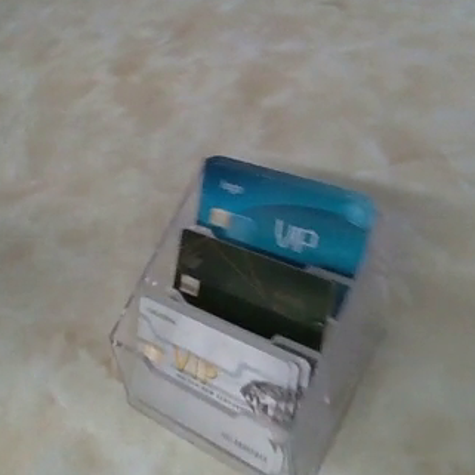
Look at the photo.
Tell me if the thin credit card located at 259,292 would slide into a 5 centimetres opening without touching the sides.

yes

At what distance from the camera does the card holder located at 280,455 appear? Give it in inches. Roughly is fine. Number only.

10

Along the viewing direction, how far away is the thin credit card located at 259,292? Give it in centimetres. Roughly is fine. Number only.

26

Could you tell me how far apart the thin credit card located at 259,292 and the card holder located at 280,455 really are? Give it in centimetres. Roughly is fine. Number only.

7

